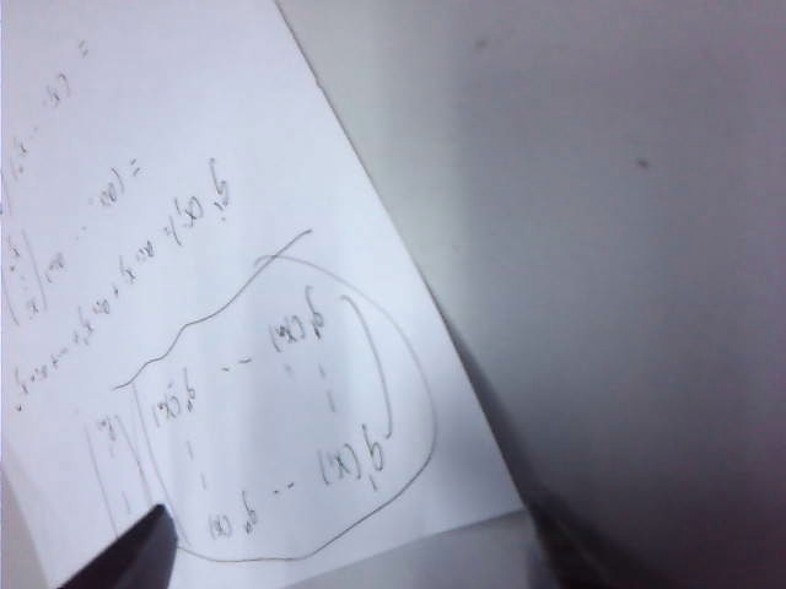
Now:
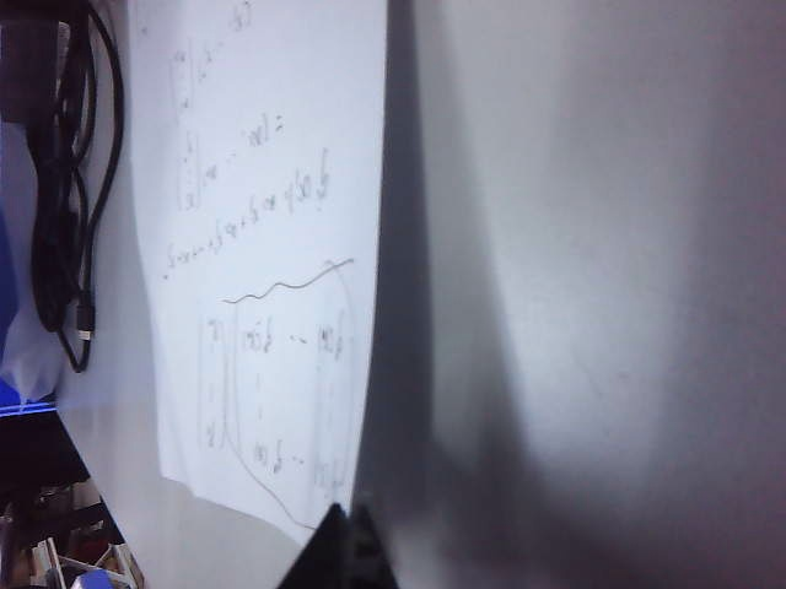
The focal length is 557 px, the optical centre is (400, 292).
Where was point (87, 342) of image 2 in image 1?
out of view
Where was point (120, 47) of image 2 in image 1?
out of view
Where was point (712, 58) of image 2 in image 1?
out of view
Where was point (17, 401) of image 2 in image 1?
out of view
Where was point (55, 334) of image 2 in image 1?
out of view
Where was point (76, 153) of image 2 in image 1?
out of view
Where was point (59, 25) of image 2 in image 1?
out of view
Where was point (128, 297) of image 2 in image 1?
out of view
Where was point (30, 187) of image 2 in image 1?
out of view
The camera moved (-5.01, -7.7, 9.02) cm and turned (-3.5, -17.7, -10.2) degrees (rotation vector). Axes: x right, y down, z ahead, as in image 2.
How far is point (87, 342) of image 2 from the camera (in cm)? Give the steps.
Same point in image 1: out of view, so can't triangulate
Estimated depth ≈ 39.5 cm
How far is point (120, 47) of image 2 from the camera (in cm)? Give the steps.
Same point in image 1: out of view, so can't triangulate
Estimated depth ≈ 30.1 cm
